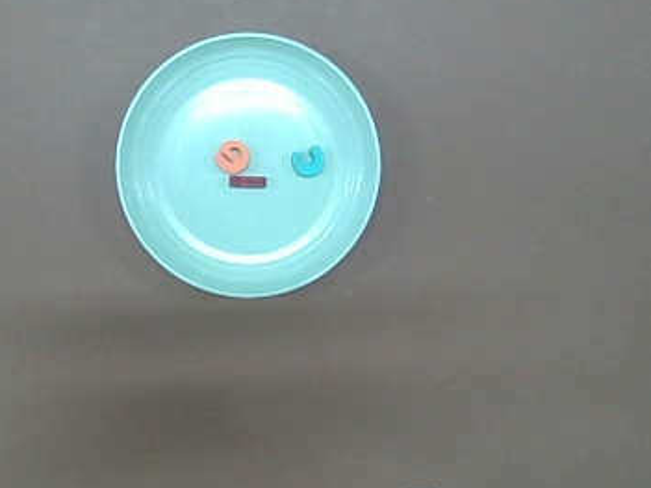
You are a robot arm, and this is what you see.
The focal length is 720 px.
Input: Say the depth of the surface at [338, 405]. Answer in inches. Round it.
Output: 23 in
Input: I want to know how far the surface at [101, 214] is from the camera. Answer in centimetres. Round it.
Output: 55 cm
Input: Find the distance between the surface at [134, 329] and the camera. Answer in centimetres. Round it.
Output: 56 cm
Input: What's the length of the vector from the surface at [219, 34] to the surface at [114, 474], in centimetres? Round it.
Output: 36 cm
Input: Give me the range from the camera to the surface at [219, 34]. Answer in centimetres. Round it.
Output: 54 cm
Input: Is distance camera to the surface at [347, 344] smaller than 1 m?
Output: Yes
